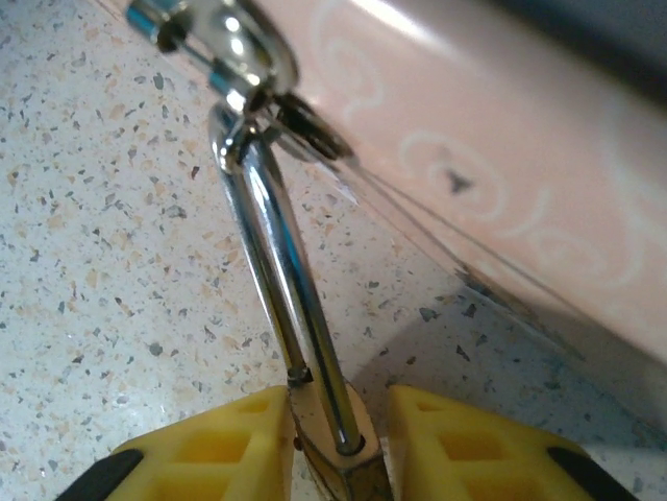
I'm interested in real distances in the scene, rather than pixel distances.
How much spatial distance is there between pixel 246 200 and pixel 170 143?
0.063 m

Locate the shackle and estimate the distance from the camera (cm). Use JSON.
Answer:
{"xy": [299, 314], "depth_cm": 6.5}

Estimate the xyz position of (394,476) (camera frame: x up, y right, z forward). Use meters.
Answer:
(-0.049, 0.013, 0.090)

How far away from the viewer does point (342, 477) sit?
0.242 ft

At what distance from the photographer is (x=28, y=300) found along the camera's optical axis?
114 mm

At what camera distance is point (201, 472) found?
0.059 metres

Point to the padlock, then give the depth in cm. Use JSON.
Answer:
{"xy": [331, 454], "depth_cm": 7.6}

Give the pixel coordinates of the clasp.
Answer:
(224, 47)

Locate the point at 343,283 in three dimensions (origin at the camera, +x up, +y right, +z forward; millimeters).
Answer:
(-7, 2, 102)

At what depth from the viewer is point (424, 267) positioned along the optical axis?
0.099m

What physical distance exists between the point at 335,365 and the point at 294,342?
0.054 ft

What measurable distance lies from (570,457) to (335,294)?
0.190 ft

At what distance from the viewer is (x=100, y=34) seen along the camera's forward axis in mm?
120

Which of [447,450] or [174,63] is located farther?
[174,63]

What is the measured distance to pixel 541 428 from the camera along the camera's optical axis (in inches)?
3.62

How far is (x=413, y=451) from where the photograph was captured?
2.61 inches

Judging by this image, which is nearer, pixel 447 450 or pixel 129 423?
pixel 447 450

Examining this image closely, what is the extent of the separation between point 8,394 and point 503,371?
13.1 centimetres

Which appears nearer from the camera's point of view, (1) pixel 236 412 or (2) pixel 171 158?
(1) pixel 236 412

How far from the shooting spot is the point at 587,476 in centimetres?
5.7
